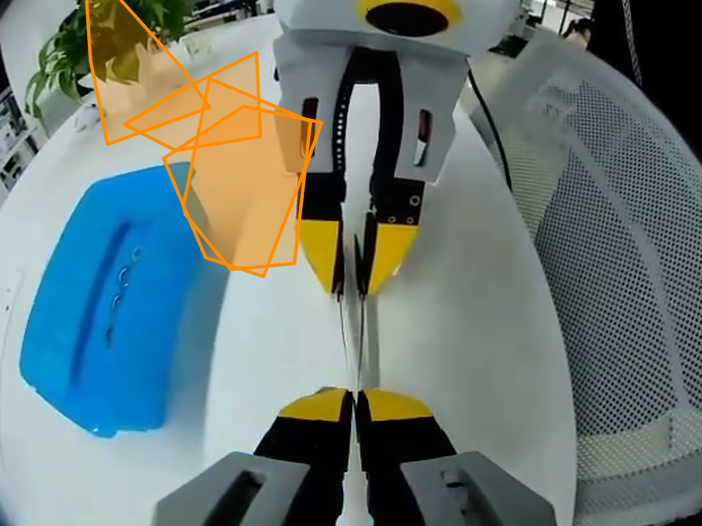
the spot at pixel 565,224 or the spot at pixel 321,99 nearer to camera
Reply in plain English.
The spot at pixel 321,99 is closest.

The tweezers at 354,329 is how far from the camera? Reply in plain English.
It's 5.9 inches away.

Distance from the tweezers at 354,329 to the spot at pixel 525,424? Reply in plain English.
~4.6 inches

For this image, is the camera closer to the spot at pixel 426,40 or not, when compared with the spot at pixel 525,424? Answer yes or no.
yes

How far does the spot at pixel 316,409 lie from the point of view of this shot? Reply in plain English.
Approximately 3.6 inches.

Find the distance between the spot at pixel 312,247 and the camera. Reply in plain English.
5.2 inches.

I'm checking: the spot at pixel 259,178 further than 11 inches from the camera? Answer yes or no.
no

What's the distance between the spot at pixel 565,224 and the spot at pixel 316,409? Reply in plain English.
Around 10.0 inches.

